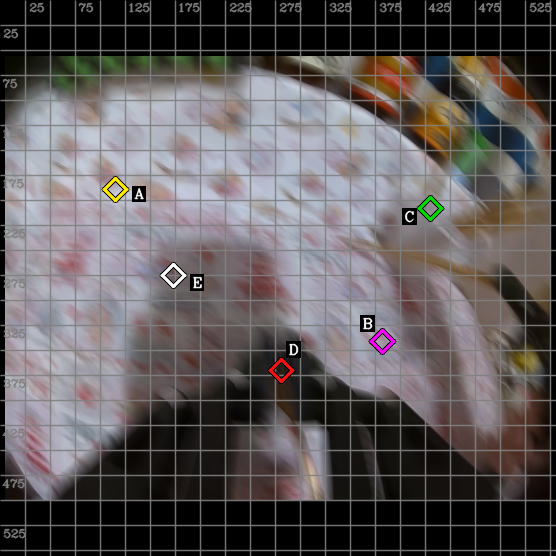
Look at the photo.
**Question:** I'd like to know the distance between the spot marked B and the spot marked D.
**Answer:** 10.7 cm

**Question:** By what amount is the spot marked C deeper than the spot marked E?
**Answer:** 2.9 cm

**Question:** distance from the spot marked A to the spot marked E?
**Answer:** 12.7 cm

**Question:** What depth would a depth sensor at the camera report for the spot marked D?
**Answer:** 11.8 cm

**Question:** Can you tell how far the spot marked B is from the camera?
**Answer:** 16.9 cm

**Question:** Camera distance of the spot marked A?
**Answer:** 15.3 cm

